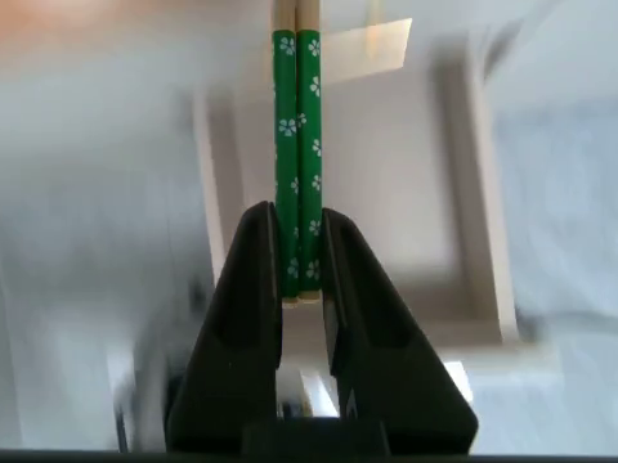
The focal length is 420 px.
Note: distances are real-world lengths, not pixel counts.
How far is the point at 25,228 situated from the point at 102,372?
0.469 metres

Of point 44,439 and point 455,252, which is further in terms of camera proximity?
point 44,439

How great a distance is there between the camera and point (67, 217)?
1.083m

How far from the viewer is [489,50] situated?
46.3cm

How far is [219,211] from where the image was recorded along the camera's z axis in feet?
1.853

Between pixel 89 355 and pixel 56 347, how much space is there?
0.364 feet

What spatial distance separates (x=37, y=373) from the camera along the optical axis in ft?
3.924

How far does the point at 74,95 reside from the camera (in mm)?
354

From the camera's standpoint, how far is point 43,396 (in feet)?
3.974

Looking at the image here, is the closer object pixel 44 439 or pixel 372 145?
pixel 372 145

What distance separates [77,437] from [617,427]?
4.582ft

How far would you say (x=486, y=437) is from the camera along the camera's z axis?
97.7cm

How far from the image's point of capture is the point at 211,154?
21.45 inches

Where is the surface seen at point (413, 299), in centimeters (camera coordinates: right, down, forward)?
(15.2, 10.0, 63.8)

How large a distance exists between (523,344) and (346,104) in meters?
0.380

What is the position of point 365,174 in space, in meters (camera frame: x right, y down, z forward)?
(0.079, -0.083, 0.618)

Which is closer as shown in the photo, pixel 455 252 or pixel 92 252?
pixel 455 252
